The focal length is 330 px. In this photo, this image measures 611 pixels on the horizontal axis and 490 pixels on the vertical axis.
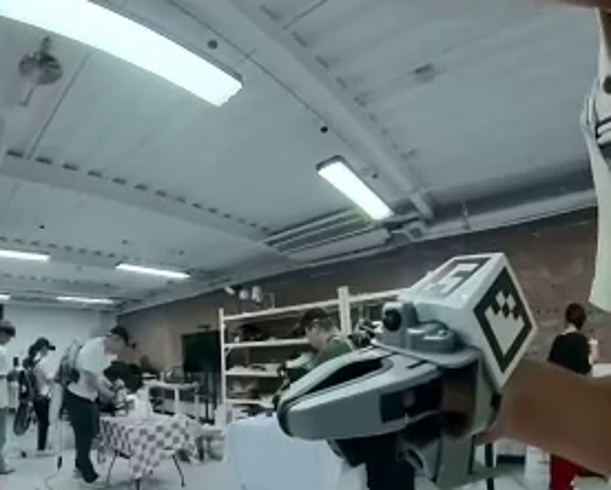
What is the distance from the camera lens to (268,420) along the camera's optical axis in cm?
209.3

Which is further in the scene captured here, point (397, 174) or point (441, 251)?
point (441, 251)

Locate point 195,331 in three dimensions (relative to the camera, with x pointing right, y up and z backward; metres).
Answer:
(-1.649, -1.328, -4.943)

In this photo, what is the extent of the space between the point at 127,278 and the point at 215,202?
2.13m

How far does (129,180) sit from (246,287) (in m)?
2.58

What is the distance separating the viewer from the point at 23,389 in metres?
2.67

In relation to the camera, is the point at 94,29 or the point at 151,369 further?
the point at 151,369

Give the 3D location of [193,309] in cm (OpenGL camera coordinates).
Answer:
(-171.9, -99.0, -506.8)

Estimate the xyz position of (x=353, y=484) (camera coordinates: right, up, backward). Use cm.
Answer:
(43.9, -151.8, -198.3)

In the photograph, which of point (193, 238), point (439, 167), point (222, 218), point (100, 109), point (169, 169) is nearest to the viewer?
point (100, 109)

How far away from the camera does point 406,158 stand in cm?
337.2

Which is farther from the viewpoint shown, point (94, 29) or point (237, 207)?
point (237, 207)

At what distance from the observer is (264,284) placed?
5.27 meters

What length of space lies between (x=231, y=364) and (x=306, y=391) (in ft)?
16.39

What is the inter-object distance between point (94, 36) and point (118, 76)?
0.73 metres

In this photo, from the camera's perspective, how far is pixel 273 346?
4731mm

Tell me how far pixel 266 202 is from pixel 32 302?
12.664 feet

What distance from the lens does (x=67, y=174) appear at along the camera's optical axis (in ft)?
7.87

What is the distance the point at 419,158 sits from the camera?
339.8 cm

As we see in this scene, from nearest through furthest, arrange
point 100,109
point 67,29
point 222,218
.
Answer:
point 67,29
point 100,109
point 222,218

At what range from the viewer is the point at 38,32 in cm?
131.6

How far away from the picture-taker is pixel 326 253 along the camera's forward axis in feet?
16.17

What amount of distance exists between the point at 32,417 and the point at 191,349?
262.1cm
